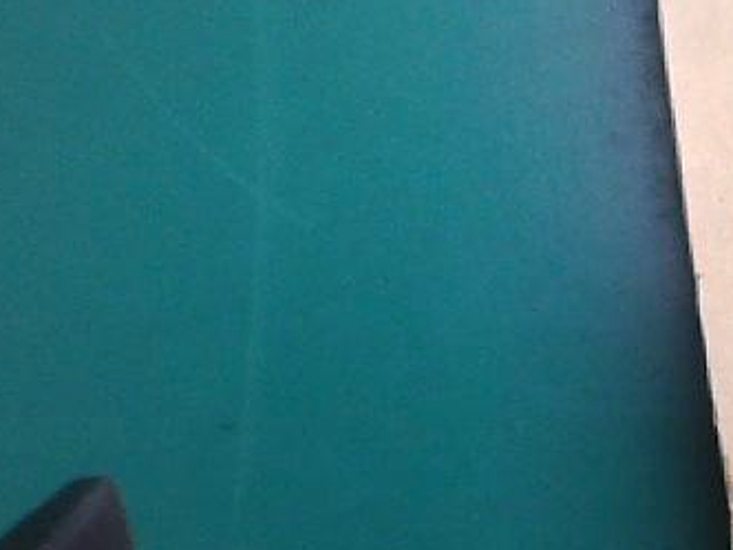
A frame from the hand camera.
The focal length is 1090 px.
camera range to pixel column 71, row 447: 13in
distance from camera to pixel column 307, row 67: 12in
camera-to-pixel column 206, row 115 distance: 13in
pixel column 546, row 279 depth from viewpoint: 11in
